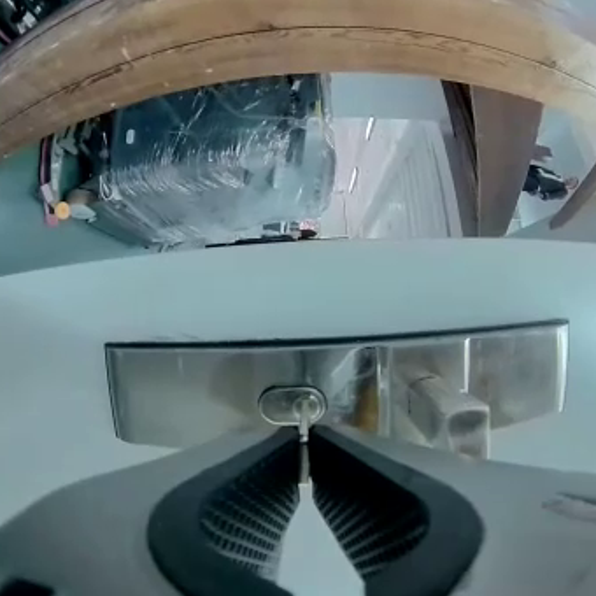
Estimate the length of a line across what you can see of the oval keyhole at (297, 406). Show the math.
Real size: about 3.7 cm
Opposite edges: (258, 406), (326, 406)
Size in pixels = 326 - 258 = 68 px
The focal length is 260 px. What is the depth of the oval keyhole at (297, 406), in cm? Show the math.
Depth = focal length * real size / size in pixels = 260 * 3.7 / 68 = 14.1 cm
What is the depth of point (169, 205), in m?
0.937
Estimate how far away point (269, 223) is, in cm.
111.7
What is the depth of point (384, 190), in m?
2.277
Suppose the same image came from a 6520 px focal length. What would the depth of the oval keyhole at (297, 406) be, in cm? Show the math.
Depth = focal length * real size / size in pixels = 6520 * 3.7 / 68 = 354.8 cm
